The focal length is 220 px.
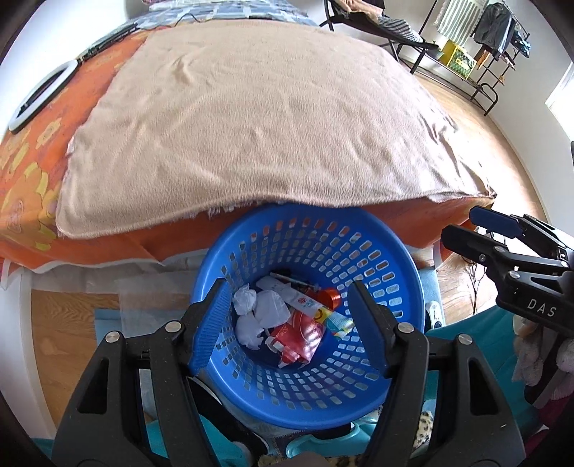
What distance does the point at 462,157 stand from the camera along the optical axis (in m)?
0.290

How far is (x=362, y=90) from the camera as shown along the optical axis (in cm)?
27.9

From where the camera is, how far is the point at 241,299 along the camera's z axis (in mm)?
337

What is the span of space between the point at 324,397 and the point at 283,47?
1.772 feet

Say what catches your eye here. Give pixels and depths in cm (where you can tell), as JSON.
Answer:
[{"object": "printed tube", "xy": [309, 305], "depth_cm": 36.1}, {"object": "tan blanket", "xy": [258, 115], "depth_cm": 20.6}, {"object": "ring light", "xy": [40, 92]}, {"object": "orange cap", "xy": [332, 296], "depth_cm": 38.0}, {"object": "blue basket", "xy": [395, 259], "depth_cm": 24.6}, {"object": "orange bedsheet", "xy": [25, 169]}]

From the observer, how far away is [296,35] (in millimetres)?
354

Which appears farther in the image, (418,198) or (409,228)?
(409,228)

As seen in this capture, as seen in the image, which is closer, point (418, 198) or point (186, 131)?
point (186, 131)

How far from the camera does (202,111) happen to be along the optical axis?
194 millimetres

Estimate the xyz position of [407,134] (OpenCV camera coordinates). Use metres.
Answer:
(0.166, -0.129, 0.258)

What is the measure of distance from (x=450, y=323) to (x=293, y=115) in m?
0.683

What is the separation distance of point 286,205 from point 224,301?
13.6 centimetres

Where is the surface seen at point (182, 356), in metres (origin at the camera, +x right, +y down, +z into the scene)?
(-0.036, 0.044, 0.059)

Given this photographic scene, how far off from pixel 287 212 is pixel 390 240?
0.411ft

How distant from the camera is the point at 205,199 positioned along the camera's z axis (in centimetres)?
15.8

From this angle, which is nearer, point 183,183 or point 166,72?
point 183,183

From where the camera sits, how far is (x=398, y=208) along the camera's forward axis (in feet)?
0.894

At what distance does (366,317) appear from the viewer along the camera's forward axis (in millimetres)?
81
